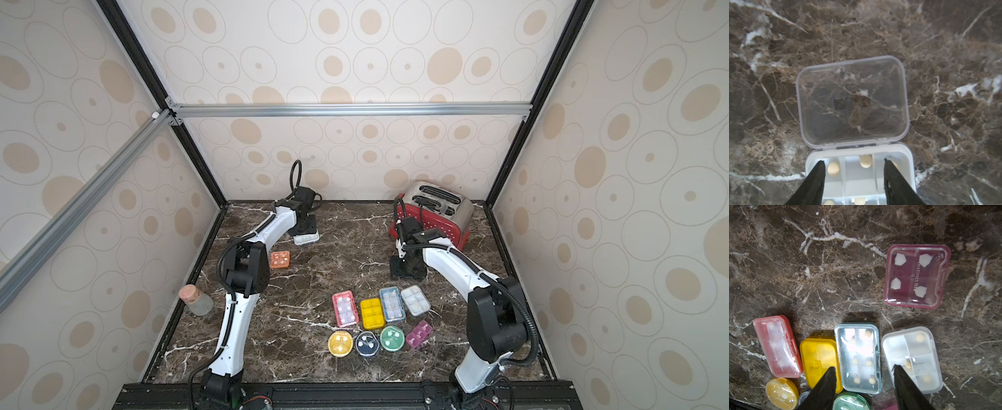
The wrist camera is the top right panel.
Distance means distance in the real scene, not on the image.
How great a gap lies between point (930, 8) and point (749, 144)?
0.730ft

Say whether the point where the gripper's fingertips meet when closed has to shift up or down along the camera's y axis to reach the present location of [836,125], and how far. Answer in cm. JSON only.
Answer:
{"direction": "up", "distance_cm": 2.9}

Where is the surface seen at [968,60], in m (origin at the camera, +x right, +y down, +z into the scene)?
(0.097, -0.037, 0.120)

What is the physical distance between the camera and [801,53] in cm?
11.1

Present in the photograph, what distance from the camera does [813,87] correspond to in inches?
4.38

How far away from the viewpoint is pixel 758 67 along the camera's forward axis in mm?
108

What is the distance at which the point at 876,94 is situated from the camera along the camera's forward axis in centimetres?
11.5

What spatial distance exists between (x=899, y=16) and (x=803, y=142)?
0.150m

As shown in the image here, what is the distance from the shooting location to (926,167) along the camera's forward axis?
11.8 centimetres

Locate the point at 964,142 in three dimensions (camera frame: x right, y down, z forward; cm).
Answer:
(9.4, 3.6, 12.0)

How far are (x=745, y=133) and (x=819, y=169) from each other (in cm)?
9.8

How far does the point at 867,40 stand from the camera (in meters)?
0.114

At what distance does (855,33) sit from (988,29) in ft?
0.411

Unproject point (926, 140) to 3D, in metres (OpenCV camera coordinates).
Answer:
(0.058, 0.034, 0.118)

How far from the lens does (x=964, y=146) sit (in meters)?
0.120

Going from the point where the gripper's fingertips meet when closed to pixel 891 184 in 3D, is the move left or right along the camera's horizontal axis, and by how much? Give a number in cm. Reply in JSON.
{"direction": "right", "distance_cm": 2.7}

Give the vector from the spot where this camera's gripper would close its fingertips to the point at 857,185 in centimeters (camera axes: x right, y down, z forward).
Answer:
(0.1, 2.7, 1.9)

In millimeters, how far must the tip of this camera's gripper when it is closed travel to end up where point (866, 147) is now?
18

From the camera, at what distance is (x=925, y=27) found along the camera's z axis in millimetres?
117

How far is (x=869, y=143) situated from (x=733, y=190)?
0.152m

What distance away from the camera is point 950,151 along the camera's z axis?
0.119 m

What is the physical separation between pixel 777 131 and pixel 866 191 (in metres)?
0.106
